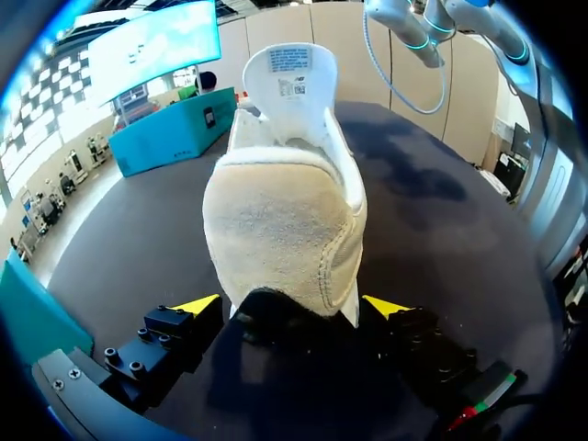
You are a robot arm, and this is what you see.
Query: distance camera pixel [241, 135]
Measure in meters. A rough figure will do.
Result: 0.12 m
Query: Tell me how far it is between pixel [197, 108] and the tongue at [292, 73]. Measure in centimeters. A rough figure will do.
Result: 35 cm
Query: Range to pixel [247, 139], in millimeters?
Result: 131 mm
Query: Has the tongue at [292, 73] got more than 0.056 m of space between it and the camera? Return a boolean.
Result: True
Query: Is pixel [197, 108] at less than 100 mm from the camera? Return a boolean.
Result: False
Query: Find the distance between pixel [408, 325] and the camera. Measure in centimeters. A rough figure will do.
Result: 6 cm
